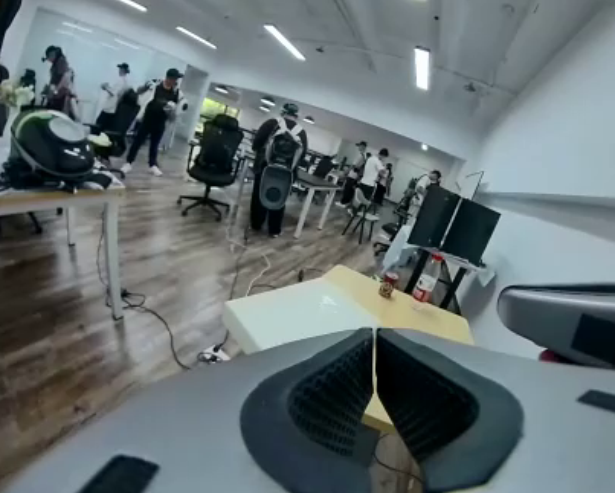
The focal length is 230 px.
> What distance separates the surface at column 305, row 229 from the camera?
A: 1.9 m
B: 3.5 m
B
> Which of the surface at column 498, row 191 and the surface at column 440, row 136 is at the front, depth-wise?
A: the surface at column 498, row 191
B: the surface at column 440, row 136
A
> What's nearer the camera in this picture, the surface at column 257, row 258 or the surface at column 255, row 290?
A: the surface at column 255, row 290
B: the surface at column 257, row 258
A
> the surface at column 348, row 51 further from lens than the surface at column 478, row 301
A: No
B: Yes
B
